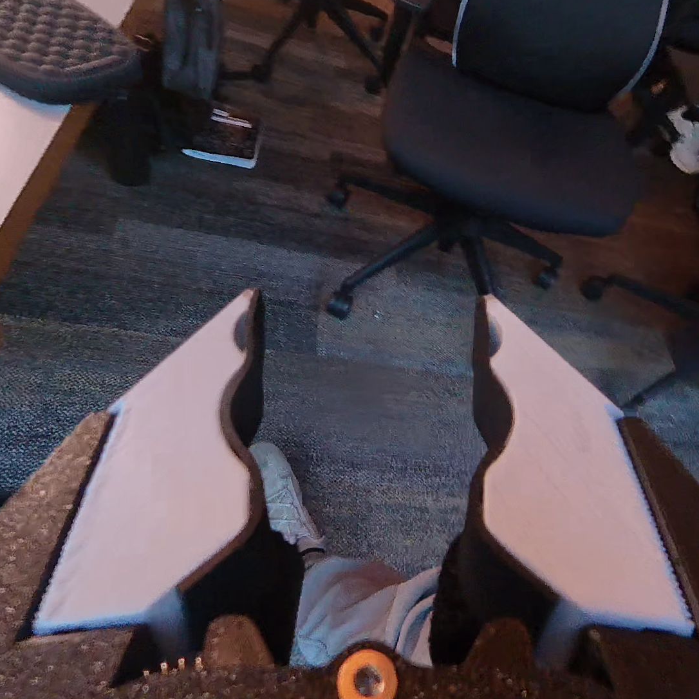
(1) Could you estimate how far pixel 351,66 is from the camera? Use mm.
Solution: 1890
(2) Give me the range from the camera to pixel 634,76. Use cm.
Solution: 102.7
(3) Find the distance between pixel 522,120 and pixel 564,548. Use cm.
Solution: 114.2
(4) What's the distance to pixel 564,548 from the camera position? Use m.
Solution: 0.068
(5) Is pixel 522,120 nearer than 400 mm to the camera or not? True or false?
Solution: false
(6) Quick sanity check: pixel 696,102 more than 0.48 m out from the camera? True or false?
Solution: true
